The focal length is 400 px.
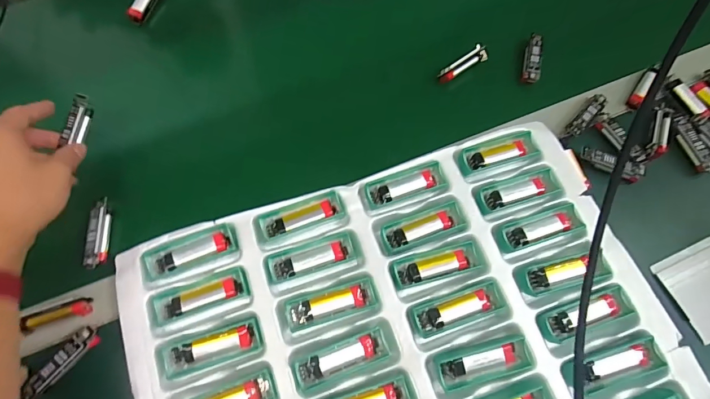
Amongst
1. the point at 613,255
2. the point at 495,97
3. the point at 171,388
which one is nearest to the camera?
the point at 171,388

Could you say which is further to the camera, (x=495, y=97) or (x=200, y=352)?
(x=495, y=97)

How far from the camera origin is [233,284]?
369mm

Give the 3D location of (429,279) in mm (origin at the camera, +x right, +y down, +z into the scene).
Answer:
(69, 75, 376)

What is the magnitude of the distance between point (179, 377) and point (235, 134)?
12.70 inches

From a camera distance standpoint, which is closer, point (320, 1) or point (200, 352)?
point (200, 352)

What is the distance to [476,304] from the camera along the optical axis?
0.366 meters

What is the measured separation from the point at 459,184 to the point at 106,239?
35.5cm

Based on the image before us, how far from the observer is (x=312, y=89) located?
0.572 meters

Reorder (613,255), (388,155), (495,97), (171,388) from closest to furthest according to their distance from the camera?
(171,388)
(613,255)
(495,97)
(388,155)

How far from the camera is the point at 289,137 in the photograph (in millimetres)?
571

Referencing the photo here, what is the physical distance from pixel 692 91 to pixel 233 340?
22.00 inches

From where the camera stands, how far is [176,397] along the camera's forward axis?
1.101 feet

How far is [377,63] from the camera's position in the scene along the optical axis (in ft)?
1.834

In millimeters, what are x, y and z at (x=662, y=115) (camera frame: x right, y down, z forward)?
(338, -92, 441)

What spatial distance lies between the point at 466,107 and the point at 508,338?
0.953ft

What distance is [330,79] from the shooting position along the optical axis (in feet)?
1.875

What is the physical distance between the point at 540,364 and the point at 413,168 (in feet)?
0.690

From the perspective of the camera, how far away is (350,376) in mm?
342

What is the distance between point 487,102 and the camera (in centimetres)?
50.4

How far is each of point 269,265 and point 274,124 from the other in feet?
0.857

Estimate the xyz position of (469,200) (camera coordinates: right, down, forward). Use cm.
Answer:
(11.4, 0.1, 40.0)

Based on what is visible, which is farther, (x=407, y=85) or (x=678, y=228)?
(x=407, y=85)
